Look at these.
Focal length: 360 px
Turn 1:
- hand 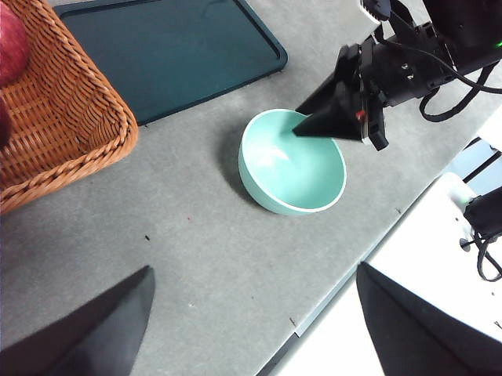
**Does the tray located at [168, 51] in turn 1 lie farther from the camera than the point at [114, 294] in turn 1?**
yes

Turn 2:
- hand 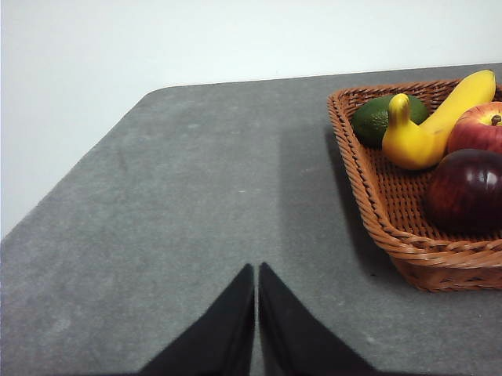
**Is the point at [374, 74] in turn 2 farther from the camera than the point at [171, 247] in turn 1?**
yes

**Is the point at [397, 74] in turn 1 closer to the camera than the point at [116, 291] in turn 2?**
no

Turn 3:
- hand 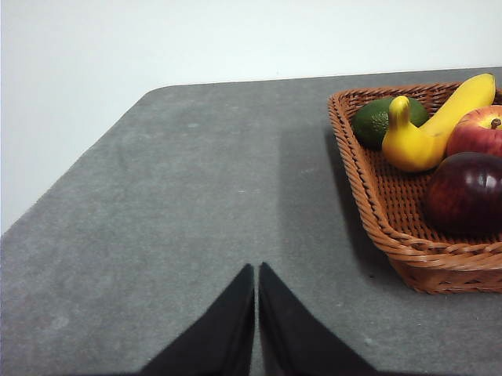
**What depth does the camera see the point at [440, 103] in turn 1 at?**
24.8in

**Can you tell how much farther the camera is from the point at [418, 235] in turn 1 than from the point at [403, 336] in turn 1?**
14.7in

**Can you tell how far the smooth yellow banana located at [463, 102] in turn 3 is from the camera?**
14.3in

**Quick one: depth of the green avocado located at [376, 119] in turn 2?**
15.1in

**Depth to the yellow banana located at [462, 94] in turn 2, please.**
14.6in

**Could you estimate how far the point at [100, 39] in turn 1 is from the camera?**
15.6in

